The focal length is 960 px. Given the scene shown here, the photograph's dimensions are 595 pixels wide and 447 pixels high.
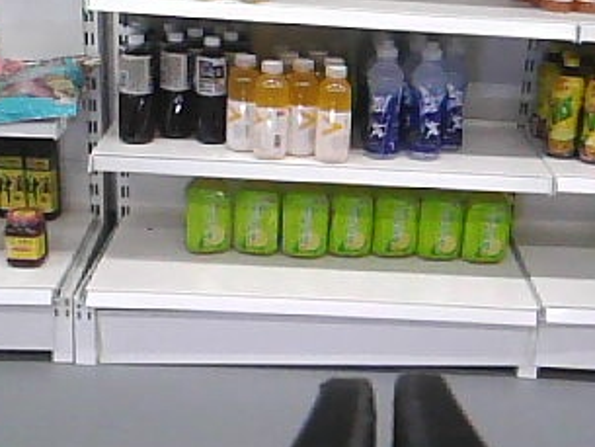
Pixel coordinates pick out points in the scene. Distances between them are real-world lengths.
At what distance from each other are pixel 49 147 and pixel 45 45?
235 millimetres

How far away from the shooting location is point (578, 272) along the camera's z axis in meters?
2.018

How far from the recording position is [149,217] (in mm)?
2148

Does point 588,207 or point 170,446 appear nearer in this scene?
point 170,446

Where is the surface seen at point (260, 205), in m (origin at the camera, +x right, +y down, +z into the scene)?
(-0.076, -0.036, 1.982)

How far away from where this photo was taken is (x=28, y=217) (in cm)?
192.2

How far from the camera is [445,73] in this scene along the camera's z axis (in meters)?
1.871

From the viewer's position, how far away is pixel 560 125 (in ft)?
6.246

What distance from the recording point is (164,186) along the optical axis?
2123 millimetres

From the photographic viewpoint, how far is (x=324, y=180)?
72.57 inches

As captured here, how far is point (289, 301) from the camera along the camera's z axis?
6.142ft

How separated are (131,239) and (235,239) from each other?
0.231m

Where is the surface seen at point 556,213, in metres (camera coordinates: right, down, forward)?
(0.579, -0.021, 2.127)

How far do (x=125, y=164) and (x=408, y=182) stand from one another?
53.4 cm

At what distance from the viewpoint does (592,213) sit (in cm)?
212.6

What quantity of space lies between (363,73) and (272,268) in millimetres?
438

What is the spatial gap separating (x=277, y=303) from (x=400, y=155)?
1.248 ft

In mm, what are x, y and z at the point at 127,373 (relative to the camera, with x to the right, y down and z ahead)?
(-326, 290, 1911)

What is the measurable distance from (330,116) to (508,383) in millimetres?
641
